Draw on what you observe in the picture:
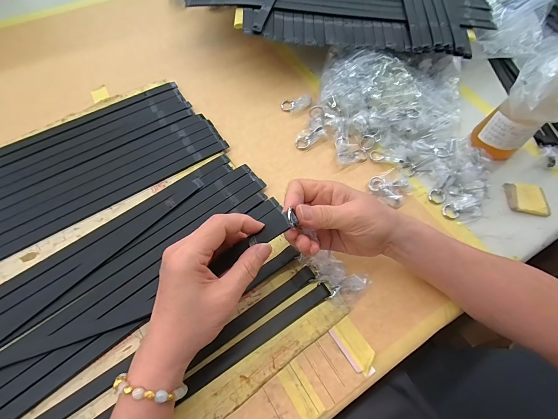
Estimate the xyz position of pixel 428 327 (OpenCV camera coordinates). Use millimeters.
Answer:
(166, 131, 319)

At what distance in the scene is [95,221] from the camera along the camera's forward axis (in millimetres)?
355

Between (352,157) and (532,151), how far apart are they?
0.942 ft

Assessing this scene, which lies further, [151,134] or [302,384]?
[151,134]

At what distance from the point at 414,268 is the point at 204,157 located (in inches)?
11.87

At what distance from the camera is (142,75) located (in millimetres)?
489

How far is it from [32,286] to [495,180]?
0.611 m

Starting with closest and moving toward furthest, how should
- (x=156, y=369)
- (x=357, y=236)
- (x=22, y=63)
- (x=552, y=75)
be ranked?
(x=156, y=369)
(x=357, y=236)
(x=552, y=75)
(x=22, y=63)

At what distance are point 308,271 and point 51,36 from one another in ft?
2.031

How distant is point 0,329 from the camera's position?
0.971 ft

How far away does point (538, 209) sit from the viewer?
389 mm

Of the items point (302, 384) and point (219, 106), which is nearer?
point (302, 384)

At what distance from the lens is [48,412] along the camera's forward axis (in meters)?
0.268

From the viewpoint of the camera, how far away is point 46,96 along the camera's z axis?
0.449 meters

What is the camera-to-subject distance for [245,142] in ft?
1.411

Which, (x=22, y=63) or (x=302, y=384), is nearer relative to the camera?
(x=302, y=384)

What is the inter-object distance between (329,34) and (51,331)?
524 millimetres

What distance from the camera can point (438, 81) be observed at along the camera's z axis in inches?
18.87

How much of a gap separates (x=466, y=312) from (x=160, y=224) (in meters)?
0.371

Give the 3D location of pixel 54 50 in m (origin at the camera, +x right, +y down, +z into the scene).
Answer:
(-0.395, -0.279, 0.505)

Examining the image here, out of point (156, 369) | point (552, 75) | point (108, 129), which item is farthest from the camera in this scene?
point (108, 129)

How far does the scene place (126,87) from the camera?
470mm

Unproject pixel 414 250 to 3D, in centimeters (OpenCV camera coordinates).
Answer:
(14.4, 4.4, 30.5)
